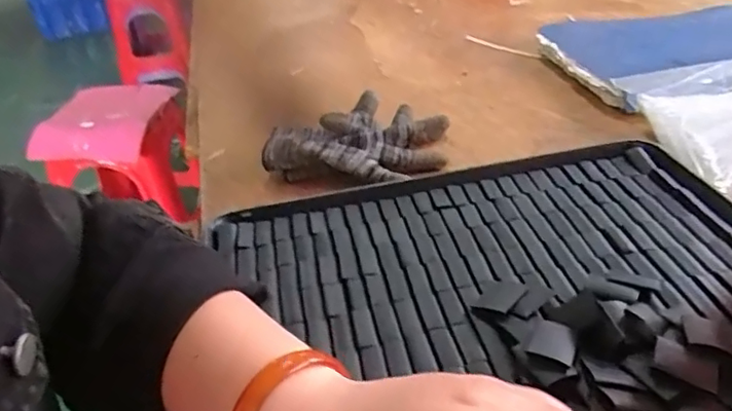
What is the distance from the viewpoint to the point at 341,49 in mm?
926

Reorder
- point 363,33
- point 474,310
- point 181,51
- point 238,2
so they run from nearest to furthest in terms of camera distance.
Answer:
point 474,310 < point 363,33 < point 238,2 < point 181,51

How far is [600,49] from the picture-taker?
0.764 meters

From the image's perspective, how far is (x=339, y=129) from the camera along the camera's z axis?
23.31 inches

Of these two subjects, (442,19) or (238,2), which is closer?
(442,19)

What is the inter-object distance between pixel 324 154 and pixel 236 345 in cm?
31.0

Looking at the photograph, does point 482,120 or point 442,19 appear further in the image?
point 442,19

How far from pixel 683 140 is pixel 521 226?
18.8 cm

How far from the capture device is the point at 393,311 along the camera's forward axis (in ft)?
1.304

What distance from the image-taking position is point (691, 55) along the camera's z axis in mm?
690

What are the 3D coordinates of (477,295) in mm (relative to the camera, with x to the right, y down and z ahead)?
(75, 60, 399)

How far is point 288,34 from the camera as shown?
1.155 m

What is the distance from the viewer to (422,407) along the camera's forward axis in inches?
8.14

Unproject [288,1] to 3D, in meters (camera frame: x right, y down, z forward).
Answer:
(-0.163, -0.427, 1.252)

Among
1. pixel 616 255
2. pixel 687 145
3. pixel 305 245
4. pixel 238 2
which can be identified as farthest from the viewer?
pixel 238 2

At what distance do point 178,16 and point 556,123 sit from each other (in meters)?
2.389

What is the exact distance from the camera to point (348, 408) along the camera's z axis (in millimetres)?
223

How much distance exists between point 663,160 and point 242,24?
1.012 meters

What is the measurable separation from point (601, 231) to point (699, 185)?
98 mm

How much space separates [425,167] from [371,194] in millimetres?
74

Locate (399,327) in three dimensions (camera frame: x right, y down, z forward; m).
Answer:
(0.022, 0.079, 0.387)

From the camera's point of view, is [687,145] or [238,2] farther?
[238,2]

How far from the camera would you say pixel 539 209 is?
0.479 meters
